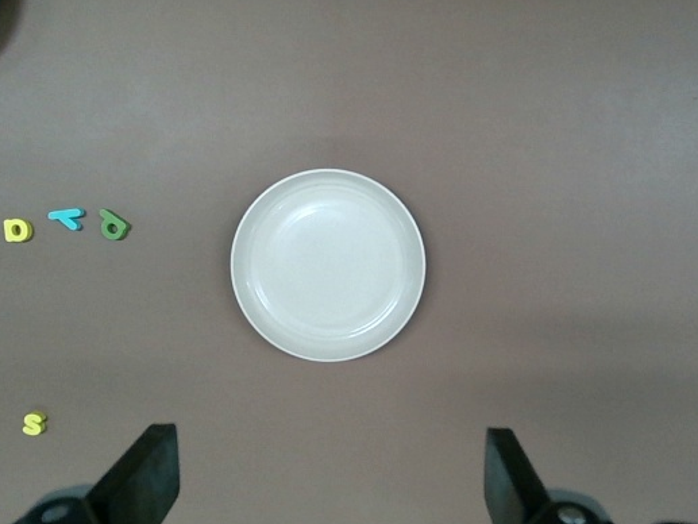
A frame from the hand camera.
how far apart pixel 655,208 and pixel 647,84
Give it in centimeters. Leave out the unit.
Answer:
12.8
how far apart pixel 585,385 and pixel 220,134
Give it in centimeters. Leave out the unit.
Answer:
47.3
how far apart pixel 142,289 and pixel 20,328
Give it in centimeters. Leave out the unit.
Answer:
14.5
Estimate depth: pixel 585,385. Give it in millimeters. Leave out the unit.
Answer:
557
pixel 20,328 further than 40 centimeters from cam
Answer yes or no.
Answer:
Yes.
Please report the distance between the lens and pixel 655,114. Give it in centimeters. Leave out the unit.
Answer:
52.0
